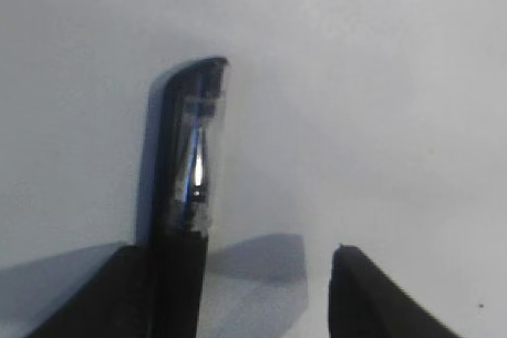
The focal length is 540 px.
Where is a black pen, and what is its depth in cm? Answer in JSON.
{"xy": [194, 98], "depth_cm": 10.8}
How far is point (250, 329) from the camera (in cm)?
13.1
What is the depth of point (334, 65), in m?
0.124
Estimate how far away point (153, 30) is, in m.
0.112
